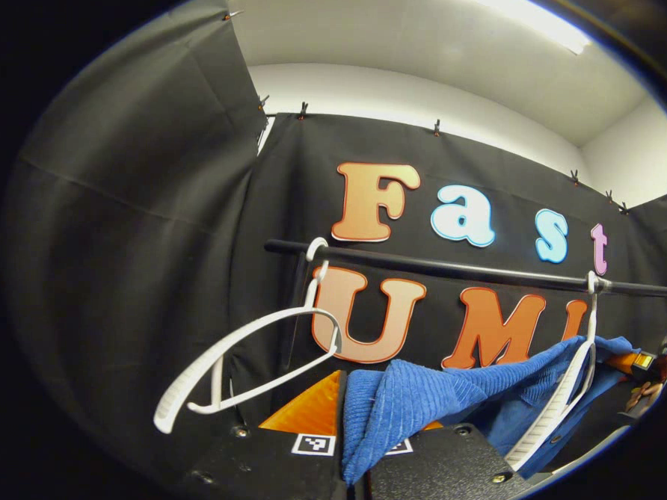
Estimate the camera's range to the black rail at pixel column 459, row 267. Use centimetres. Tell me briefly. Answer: Maybe 22.0 centimetres.
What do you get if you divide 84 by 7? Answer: 84 divided by 7 is 12.
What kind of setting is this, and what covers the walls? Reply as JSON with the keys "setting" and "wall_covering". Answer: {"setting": "indoor room", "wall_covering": "black sheeting"}
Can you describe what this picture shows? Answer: A wide-angle view shows a gripper by a blue ribbed garment, with white hangers on a dark rail in front of a black backdrop decorated with colourful letters.
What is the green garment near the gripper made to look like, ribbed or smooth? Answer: It's blue, not green, and looks ribbed.
